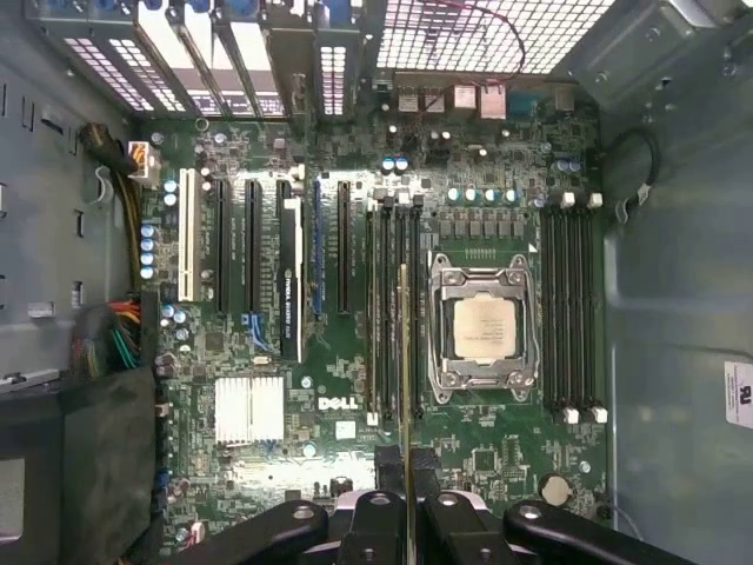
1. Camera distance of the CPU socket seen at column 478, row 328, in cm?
32
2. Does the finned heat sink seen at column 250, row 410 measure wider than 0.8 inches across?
yes
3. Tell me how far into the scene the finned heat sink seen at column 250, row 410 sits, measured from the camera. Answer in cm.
30
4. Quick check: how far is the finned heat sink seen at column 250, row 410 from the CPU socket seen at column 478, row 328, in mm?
161
